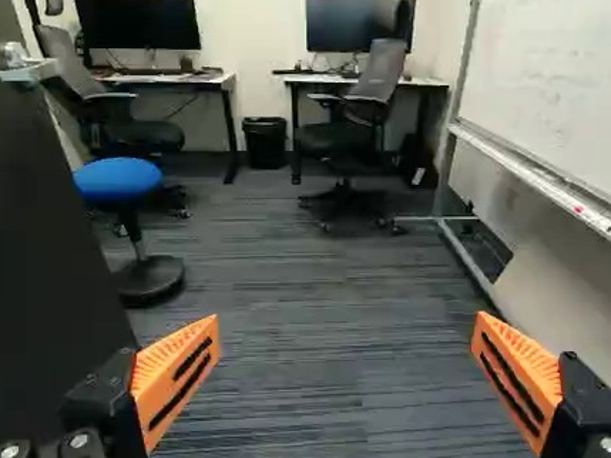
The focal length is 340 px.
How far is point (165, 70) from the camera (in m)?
2.658
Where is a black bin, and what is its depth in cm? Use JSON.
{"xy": [264, 132], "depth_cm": 288.7}
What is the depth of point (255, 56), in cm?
279.0
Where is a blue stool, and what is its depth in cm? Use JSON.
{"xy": [113, 185], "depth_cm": 120.6}
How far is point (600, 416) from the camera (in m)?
0.113
